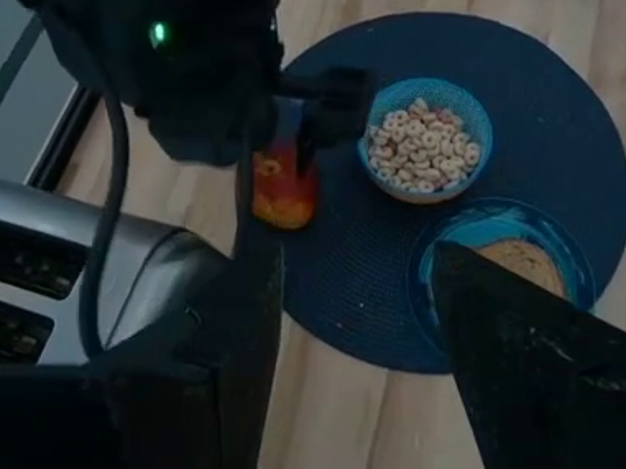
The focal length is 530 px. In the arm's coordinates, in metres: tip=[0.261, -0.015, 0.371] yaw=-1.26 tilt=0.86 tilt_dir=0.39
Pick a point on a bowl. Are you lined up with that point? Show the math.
Bowl: pixel (444, 96)
Where the gripper would land if it went straight down: (378, 422)
Error right in the picture: about 0.080 m
Error up in the picture: about 0.277 m
Picture right, in the arm's axes = (cos(yaw), sin(yaw)) = (cos(-1.26), sin(-1.26)) = (0.306, -0.952)
Picture up, in the arm's axes = (-sin(yaw), cos(yaw)) = (0.952, 0.306)
Move = error right * picture right + error up * picture up = 0.080 * (0.306, -0.952) + 0.277 * (0.952, 0.306) = (0.288, 0.009) m
New position = tip + move = (0.261, -0.015) + (0.288, 0.009) = (0.549, -0.006) m
Distance to move = sqrt(0.288^2 + 0.009^2) = 0.288 m
Lined up (within 0.02 m)? 0.288 >= 0.02, so no
